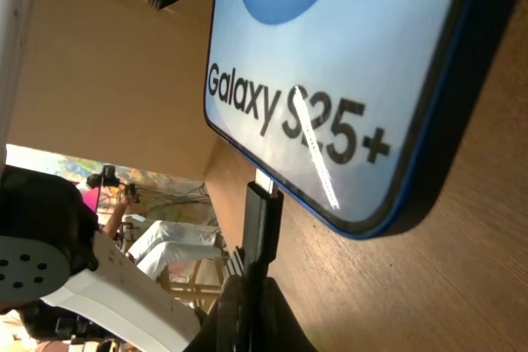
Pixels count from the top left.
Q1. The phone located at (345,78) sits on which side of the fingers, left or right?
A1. From the hand's current position, the phone located at (345,78) is to the right.

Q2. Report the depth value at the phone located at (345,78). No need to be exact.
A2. Along the camera's viewing axis, the phone located at (345,78) is 44 mm out.

